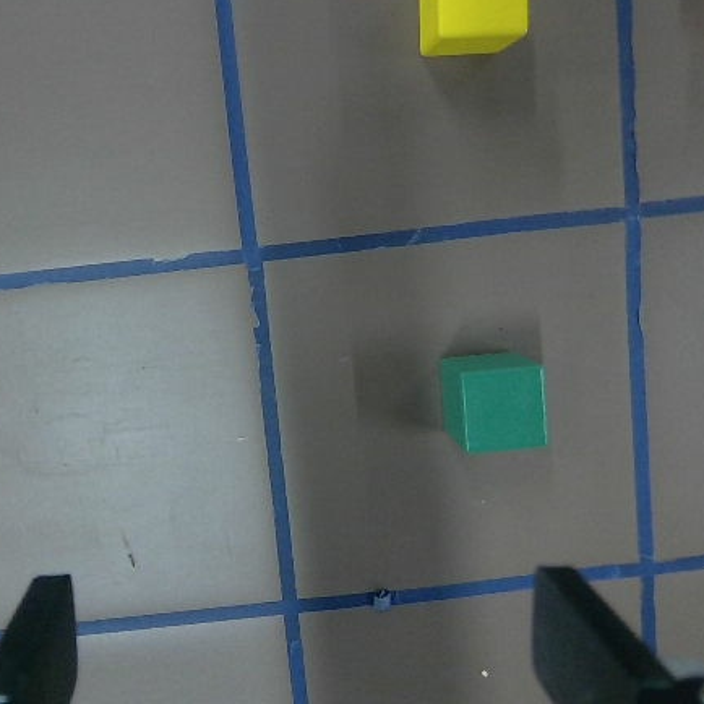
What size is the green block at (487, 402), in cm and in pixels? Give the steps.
Real size ≈ 6.0 cm
Opposite edges: (443, 406), (543, 399)
Apparent size = √((543 − 443)² + (406 − 399)²) = 100 px
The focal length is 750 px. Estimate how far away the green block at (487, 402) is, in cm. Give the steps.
Depth = focal length × real size ÷ apparent size = 750 × 6.0 ÷ 100 = 45.0 cm
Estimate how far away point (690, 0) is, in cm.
45.8
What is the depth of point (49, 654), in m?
0.13
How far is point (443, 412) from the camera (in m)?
0.49
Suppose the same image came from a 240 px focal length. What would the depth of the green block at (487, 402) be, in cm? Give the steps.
Depth = focal length × real size ÷ apparent size = 240 × 6.0 ÷ 100 = 14.4 cm
